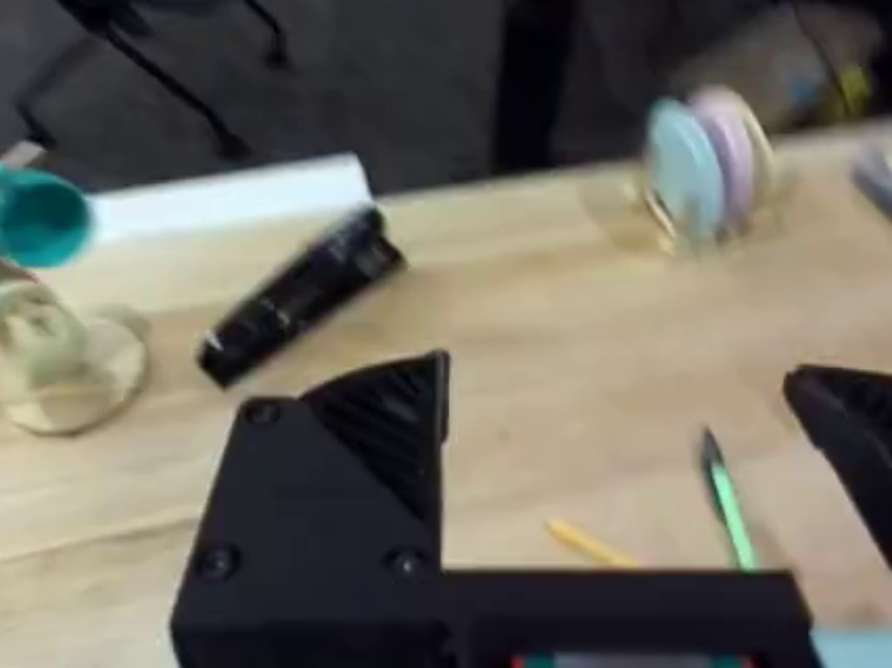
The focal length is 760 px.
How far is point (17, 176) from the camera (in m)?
0.427
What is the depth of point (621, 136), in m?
2.009
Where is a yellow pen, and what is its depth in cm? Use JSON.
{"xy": [583, 541], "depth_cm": 49.5}
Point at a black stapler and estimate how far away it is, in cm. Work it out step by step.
Pixel: (301, 293)
Edge pixels: (198, 364), (385, 234)
Span in the image = sqrt((385 - 198)**2 + (364 - 234)**2) = 228 px
Real span ~ 17.7 cm
Depth = focal length * real span / span in the image = 760 * 17.7 / 228 = 59.0 cm
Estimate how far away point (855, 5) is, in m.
2.050
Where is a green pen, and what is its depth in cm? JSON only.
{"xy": [728, 502], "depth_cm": 50.8}
